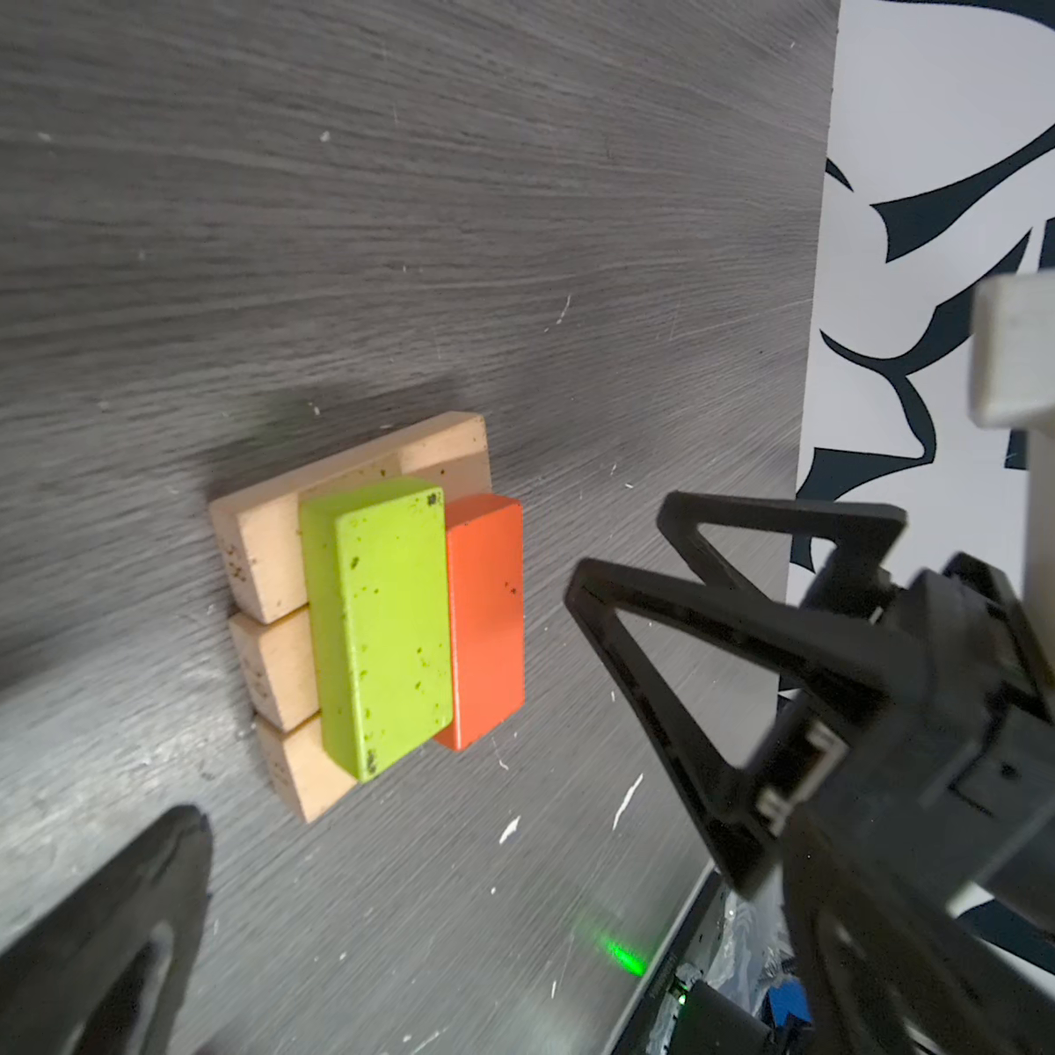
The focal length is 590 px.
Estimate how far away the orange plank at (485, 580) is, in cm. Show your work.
True size ≈ 6.3 cm
Edge pixels: (478, 740), (490, 493)
Size in pixels = √((490 − 478)² + (740 − 493)²) = 247 px
Distance = focal length × true size ÷ size in pixels = 590 × 6.3 ÷ 247 = 15.0 cm
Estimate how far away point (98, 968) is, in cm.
7.0
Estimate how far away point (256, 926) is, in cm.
15.2
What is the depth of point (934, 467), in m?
0.482
